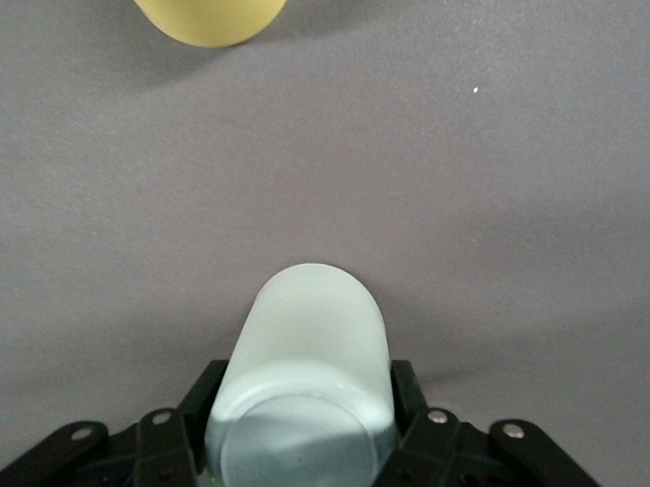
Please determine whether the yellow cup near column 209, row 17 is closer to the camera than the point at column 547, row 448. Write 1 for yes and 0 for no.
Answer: 0
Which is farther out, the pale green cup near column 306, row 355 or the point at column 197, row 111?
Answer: point at column 197, row 111
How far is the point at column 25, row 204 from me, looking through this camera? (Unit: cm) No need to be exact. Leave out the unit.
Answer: 18
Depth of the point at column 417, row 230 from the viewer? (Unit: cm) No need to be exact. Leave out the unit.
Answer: 18
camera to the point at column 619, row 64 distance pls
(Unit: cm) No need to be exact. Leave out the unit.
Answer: 17
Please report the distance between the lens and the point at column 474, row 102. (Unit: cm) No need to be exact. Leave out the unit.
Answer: 18
